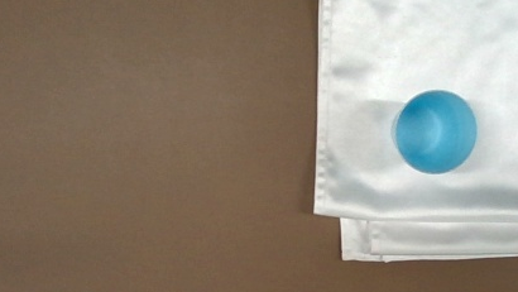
Operator: How wide is the blue cup, for grasping purposes? Report lengths in m.
Robot: 0.073 metres
Operator: how far away is the blue cup from the camera in this shot
Report lengths in m.
Robot: 0.430 metres
